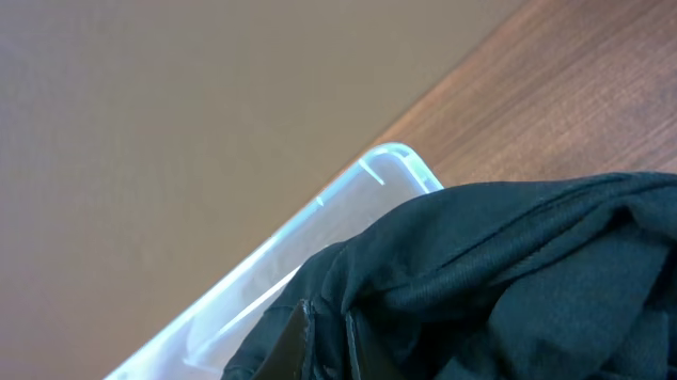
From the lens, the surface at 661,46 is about 29 cm away.
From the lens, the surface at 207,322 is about 31 cm away.
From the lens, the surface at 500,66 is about 39 cm away.
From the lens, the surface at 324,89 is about 38 cm away.
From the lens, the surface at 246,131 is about 38 cm away.
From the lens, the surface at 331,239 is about 28 cm away.
